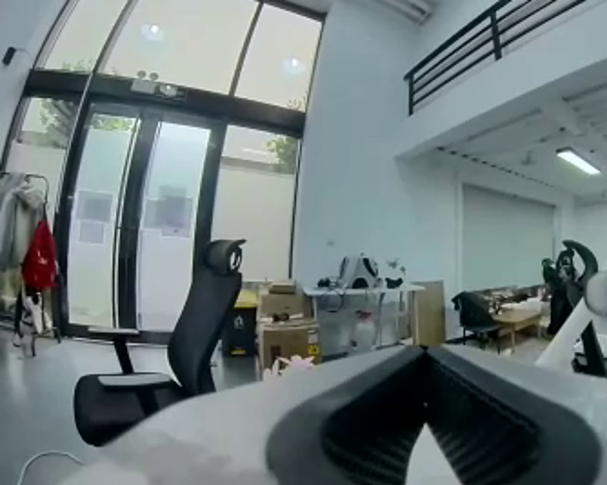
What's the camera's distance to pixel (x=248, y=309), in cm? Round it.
That's 292 cm.
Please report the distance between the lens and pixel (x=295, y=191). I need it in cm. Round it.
That's 333 cm.
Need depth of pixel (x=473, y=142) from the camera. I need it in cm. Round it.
About 285 cm from the camera.
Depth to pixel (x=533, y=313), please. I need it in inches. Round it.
I'd say 115 in.
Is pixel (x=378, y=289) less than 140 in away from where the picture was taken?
yes
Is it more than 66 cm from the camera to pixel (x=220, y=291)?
yes
